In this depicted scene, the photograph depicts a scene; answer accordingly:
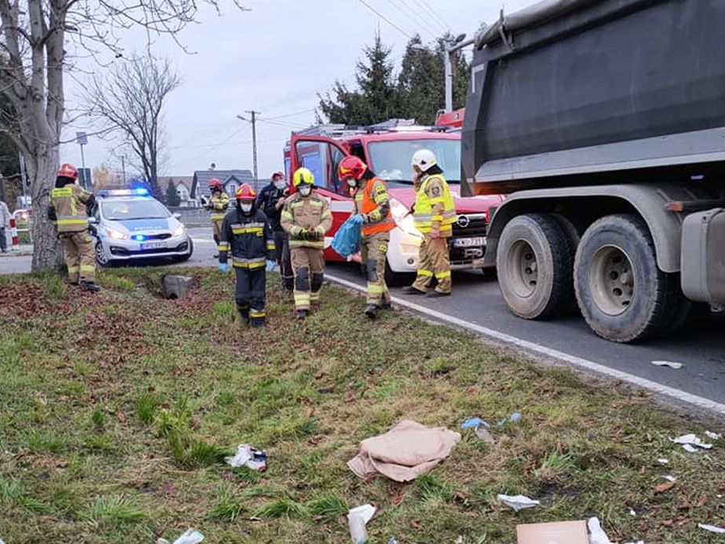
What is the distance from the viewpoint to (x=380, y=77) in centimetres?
2418

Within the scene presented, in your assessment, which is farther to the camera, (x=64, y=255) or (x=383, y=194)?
(x=64, y=255)

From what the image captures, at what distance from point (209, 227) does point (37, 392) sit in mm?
29665

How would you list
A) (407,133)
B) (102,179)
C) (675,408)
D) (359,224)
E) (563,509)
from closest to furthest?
(563,509)
(675,408)
(359,224)
(407,133)
(102,179)

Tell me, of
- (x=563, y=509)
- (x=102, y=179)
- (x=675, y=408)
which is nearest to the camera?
(x=563, y=509)

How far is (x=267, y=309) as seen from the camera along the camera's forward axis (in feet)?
26.2

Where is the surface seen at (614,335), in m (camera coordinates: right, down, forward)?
(2.07, 0.52, 5.32)

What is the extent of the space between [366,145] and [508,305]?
145 inches

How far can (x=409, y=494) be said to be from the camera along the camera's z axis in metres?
3.05

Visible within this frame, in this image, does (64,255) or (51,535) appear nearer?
(51,535)

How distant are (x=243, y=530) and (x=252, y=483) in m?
0.49

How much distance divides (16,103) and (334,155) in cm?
451

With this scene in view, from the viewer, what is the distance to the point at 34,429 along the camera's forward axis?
3.96m

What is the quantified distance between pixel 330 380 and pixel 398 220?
3.46 meters

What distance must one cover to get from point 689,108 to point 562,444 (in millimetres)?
2683

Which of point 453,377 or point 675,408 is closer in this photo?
point 675,408

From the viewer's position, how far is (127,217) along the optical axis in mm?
13925

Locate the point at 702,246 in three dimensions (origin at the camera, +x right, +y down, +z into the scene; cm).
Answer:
(235, -17, 446)

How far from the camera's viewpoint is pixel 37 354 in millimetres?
5866

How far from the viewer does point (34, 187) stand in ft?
31.5

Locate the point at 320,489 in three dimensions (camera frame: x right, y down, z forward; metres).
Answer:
(-0.21, 1.08, 3.24)

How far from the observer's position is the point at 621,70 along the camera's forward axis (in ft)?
16.3

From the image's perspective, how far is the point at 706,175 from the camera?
4.98 metres
